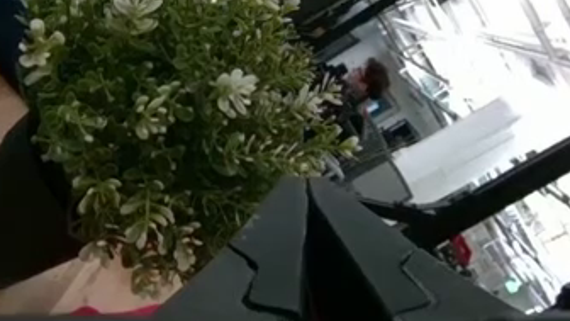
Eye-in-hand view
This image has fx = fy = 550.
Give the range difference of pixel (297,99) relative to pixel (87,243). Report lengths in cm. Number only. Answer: 4.6
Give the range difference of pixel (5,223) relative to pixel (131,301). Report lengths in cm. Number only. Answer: -15.8
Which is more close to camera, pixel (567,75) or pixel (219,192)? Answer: pixel (219,192)
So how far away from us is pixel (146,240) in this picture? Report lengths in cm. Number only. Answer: 21.8
